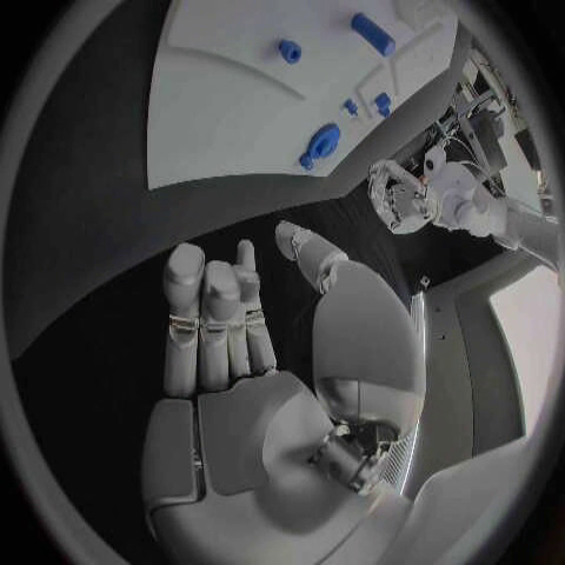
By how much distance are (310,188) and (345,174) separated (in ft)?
0.553

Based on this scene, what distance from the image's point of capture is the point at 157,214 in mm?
161

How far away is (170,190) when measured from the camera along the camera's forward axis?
0.480 ft

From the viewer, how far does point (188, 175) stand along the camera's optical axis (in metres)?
0.145

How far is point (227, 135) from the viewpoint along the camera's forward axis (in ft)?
0.432

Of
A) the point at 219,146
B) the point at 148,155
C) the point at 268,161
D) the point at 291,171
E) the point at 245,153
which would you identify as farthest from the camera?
the point at 291,171

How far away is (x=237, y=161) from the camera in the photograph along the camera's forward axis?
0.174 m

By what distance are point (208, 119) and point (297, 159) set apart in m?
0.178

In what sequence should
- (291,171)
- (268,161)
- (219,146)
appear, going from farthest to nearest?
(291,171) > (268,161) > (219,146)

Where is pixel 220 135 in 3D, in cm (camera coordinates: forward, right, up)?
(12.7, -5.7, 11.6)

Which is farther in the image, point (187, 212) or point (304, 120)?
point (187, 212)

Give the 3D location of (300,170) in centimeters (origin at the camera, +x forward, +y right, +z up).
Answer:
(28.7, 4.6, 17.9)

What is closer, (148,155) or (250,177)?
(148,155)

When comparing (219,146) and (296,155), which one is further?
(296,155)

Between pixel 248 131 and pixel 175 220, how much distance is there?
14.3 cm

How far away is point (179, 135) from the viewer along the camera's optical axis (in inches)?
3.89

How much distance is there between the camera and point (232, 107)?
106 mm

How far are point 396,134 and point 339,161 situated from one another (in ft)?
0.827

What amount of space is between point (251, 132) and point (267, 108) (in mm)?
28

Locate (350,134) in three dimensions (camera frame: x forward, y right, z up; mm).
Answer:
(242, 142, 231)

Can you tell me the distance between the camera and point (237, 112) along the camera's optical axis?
11.3 centimetres

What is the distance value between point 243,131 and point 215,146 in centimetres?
3.1

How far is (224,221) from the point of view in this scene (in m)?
0.303
